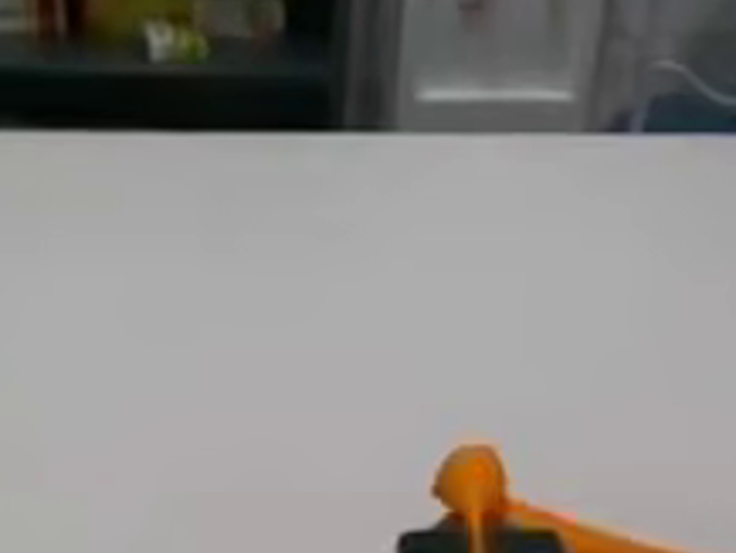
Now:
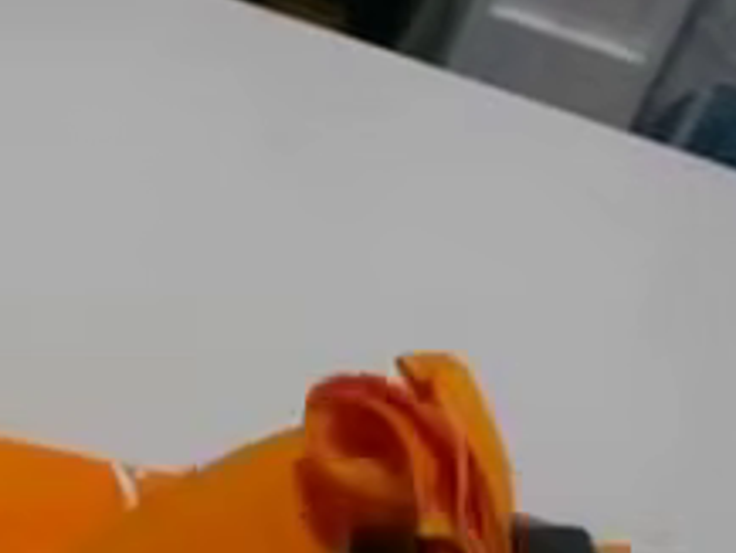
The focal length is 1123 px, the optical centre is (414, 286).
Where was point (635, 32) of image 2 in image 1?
[557, 72]
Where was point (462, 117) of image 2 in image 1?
[503, 169]
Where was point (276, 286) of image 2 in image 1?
[428, 368]
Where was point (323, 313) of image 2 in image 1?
[483, 378]
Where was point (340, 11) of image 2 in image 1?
hidden
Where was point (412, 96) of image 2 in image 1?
[450, 166]
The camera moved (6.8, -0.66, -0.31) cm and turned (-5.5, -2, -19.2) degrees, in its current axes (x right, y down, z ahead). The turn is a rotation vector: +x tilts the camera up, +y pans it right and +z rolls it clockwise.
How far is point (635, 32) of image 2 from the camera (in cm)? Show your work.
In image 1: (557, 72)
Lens distortion: small
With the camera's turn undone = (557, 72) rotated by (5.5, 2, 19.2) degrees = (682, 26)
Parallax in x = 682 - 635 = 47 px
Pixels from centre = 682 - 414 = 268 px
Depth = (focal length × move right - pixels from centre × move ahead) / parallax = (1123 × 6.8 - 268 × (-0.31)) / 47 = (7636.4 - (-83.08)) / 47 = 7719.48 / 47 = 164.2 cm
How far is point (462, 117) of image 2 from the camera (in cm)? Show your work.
In image 1: (503, 169)
Lens distortion: small
With the camera's turn undone = (503, 169) rotated by (5.5, 2, 19.2) degrees = (596, 103)
Parallax in x = 596 - 462 = 134 px
Pixels from centre = 596 - 414 = 182 px
Depth = (focal length × move right - pixels from centre × move ahead) / parallax = (1123 × 6.8 - 182 × (-0.31)) / 134 = (7636.4 - (-56.42)) / 134 = 7692.82 / 134 = 57.4 cm
